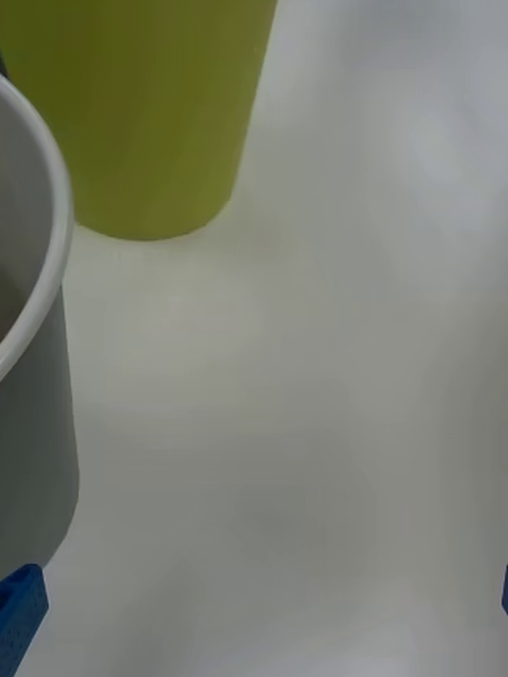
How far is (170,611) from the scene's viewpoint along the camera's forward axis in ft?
1.132

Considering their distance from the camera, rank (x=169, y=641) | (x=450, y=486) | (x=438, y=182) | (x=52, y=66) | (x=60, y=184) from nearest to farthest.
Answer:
(x=60, y=184) → (x=169, y=641) → (x=52, y=66) → (x=450, y=486) → (x=438, y=182)

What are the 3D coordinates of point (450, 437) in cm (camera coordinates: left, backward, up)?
(-14.2, -43.4, -7.1)

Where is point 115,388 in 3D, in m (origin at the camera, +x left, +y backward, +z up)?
(0.094, -0.425, -0.035)

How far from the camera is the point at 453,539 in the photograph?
1.279 feet

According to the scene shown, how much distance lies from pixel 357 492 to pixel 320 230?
236mm

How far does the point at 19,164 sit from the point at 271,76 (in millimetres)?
468

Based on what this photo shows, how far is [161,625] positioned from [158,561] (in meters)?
0.037

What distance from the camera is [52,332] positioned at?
20.4 cm

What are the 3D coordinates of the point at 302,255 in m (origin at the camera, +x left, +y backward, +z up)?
(-0.040, -0.517, 0.067)

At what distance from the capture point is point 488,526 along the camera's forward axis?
398 mm

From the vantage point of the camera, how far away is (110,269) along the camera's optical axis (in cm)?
48.3

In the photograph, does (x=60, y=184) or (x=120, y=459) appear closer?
(x=60, y=184)

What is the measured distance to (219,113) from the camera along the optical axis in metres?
0.429

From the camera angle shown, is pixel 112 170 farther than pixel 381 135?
No

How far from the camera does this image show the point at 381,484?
0.407m

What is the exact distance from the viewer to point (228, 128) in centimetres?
45.0

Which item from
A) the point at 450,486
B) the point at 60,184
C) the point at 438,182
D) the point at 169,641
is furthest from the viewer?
the point at 438,182

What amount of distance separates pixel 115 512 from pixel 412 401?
8.81 inches

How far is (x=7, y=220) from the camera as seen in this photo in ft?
0.877

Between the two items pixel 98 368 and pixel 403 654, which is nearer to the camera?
pixel 403 654

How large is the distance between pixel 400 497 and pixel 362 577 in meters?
0.062

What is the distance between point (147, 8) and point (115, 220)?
17.4 centimetres
